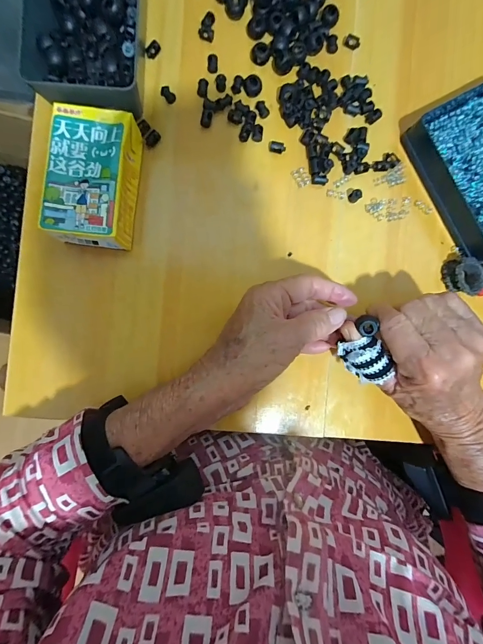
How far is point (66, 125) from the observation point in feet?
0.858

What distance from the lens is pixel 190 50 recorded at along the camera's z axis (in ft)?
1.010

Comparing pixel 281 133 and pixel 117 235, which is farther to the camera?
pixel 281 133

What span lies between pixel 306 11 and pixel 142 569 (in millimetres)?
473

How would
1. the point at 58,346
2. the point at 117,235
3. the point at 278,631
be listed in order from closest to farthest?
the point at 278,631 → the point at 117,235 → the point at 58,346

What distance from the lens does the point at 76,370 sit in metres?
0.299

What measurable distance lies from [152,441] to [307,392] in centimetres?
15.4

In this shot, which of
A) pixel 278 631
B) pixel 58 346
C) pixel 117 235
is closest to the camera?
pixel 278 631

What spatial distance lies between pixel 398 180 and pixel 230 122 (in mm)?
174

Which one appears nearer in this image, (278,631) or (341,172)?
(278,631)

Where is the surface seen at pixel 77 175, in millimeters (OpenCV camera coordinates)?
(-134, -120, 262)

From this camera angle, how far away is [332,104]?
1.019 feet

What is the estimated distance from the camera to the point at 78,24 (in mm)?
274

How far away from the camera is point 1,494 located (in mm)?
206

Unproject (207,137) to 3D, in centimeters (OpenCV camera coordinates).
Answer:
(-3.3, -17.9, 31.0)

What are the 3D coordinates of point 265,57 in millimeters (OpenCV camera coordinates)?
(23, -254, 308)

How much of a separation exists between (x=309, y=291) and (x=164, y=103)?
0.752 feet

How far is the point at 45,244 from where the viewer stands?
0.295m

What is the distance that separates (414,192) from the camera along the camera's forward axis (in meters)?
0.318

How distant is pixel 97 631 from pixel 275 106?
1.350ft

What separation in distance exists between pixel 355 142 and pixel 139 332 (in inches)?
10.88

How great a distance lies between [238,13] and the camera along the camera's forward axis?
0.309m
